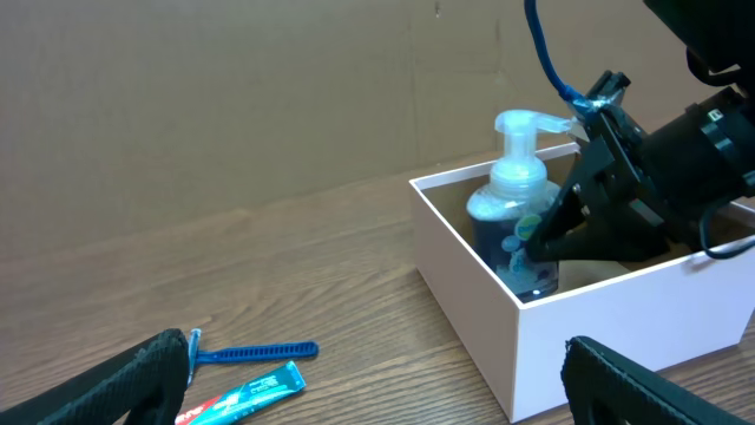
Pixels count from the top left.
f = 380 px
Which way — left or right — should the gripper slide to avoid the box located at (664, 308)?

left

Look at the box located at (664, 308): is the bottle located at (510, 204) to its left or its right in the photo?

left

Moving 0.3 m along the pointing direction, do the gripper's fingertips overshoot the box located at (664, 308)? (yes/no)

yes

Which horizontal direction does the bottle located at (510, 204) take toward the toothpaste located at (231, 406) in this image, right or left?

left

